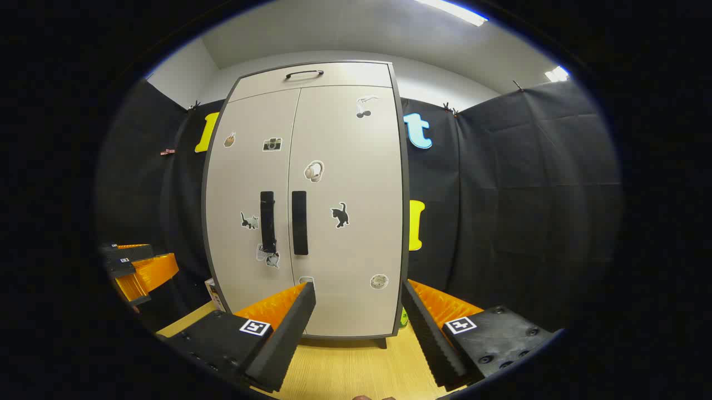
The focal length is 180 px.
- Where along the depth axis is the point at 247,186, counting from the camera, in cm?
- 38.2 cm from the camera.
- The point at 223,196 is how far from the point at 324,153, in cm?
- Roughly 30.6 cm in a straight line.
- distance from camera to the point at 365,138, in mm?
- About 373 mm.
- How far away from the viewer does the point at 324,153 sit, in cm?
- About 37.1 cm from the camera.
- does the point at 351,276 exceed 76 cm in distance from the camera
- no
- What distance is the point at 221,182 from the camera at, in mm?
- Estimated at 377 mm.
